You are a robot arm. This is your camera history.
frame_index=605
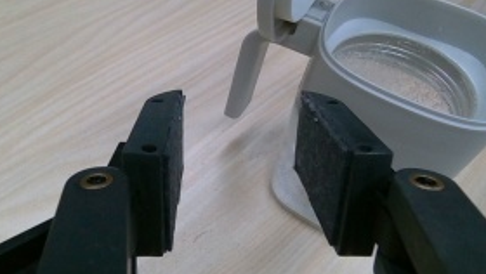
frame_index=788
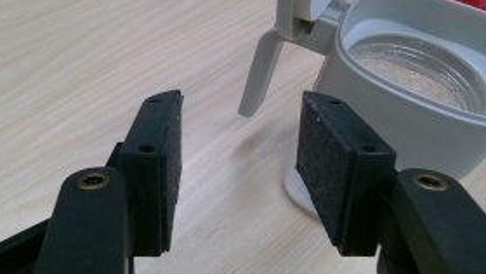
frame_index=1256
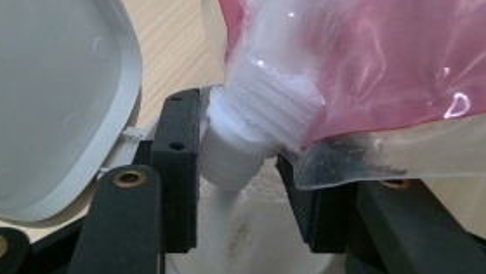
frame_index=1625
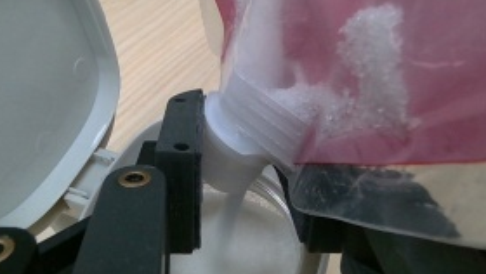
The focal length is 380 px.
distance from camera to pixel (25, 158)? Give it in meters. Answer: 0.110 m
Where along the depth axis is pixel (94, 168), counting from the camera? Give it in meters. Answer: 0.128 m
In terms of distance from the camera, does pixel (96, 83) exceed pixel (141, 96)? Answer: No
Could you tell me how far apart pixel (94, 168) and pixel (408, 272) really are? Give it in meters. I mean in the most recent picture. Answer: 0.104 m
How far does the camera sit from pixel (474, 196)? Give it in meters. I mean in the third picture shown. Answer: 0.203 m
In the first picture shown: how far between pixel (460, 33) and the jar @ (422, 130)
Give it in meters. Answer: 0.067 m
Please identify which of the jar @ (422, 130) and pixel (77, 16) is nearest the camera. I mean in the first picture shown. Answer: The jar @ (422, 130)
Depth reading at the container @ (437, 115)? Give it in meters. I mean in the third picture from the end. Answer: 0.133 m
